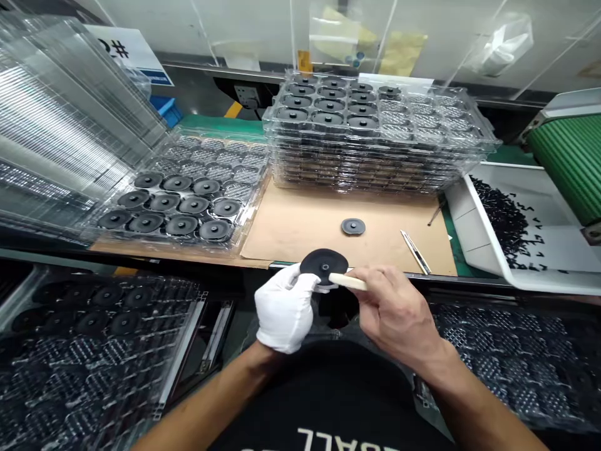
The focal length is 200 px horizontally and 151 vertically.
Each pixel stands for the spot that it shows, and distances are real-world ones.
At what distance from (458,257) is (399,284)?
0.384 meters

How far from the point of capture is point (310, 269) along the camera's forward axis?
26.6 centimetres

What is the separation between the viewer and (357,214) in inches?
21.24

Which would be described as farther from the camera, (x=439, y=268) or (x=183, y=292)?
(x=183, y=292)

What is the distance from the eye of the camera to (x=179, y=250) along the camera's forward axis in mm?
505

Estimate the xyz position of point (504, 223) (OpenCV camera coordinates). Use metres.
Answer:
(0.543, -0.007, 0.472)

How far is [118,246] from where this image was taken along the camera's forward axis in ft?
1.645

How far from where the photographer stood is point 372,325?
207 millimetres

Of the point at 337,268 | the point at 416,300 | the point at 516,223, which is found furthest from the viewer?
the point at 516,223

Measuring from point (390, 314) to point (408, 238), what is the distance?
36.7cm

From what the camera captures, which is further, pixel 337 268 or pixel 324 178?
pixel 324 178

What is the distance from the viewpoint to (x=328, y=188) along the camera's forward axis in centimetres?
57.5

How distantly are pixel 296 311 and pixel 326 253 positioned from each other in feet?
0.317

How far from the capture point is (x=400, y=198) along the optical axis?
56.9 cm

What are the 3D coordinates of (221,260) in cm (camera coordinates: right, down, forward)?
(-17.4, 10.3, 48.1)

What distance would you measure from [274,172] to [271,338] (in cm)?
48.4

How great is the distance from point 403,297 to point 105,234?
1.999 feet

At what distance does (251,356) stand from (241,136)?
27.75 inches

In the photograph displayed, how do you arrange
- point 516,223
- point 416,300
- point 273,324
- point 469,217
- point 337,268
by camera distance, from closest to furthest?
point 416,300 → point 273,324 → point 337,268 → point 469,217 → point 516,223

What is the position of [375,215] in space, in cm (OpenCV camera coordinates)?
(20.7, -3.7, 53.2)

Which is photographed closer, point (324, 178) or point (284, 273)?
point (284, 273)

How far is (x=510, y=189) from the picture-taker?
0.559 metres

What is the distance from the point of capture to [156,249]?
0.511m
